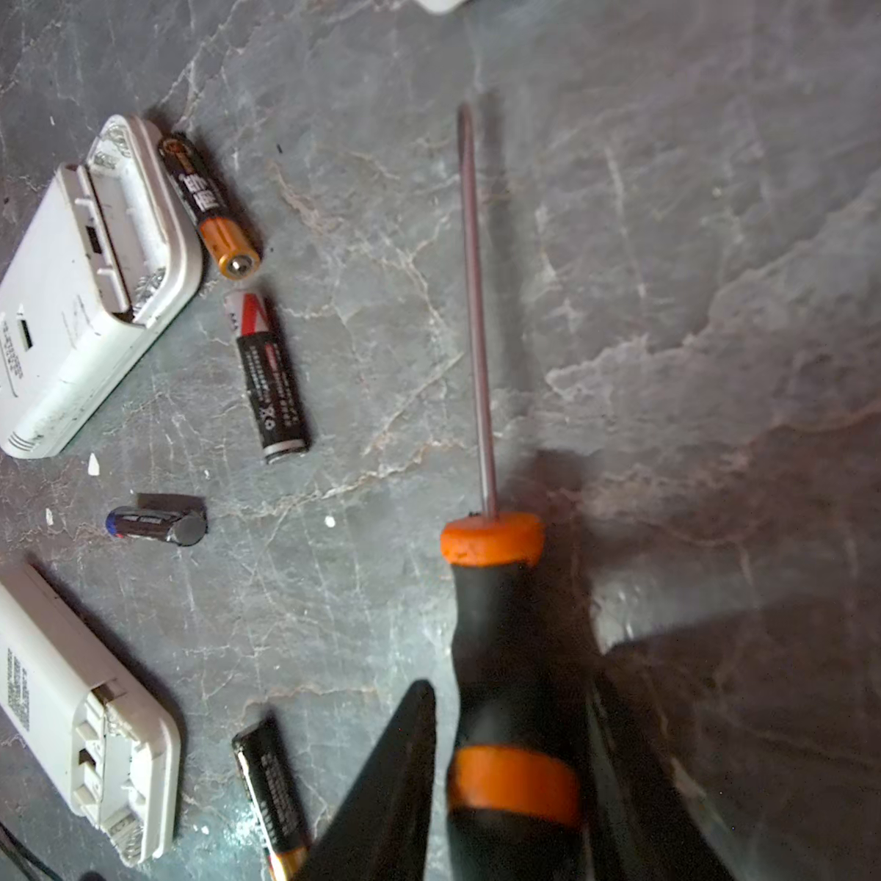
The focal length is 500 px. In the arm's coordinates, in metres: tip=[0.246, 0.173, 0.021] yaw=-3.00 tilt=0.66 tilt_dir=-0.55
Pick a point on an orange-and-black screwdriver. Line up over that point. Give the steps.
Orange-and-black screwdriver: pixel (496, 610)
Going straight down, the gripper lands at: (497, 710)
Error right in the picture ≈ 0.002 m
Error up in the picture ≈ 0.021 m
Picture right, in the arm's axes = (cos(yaw), sin(yaw)) = (cos(-3.00), sin(-3.00)) = (-0.990, -0.141)
Picture up, in the arm's axes = (-sin(yaw), cos(yaw)) = (0.141, -0.990)
Move = error right · picture right + error up · picture up = 0.002 · (-0.990, -0.141) + 0.021 · (0.141, -0.990) = (0.001, -0.021) m
Target = tip + move = (0.246, 0.173) + (0.001, -0.021) = (0.247, 0.152) m
Length of the move = √(0.001² + (-0.021)²) = 0.021 m
Lined up before the move (within 0.02 m)? 0.021 ≥ 0.02, so no
